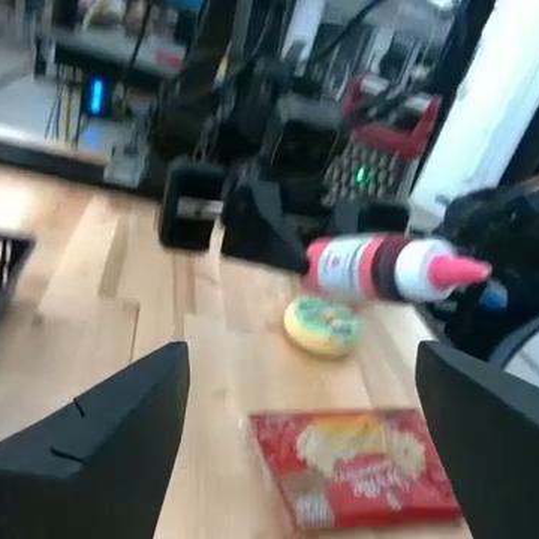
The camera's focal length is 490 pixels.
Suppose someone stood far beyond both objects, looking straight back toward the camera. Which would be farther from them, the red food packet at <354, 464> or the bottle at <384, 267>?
the bottle
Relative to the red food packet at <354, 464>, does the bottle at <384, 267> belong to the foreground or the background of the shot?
the foreground
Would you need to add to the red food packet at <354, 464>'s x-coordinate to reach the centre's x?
no
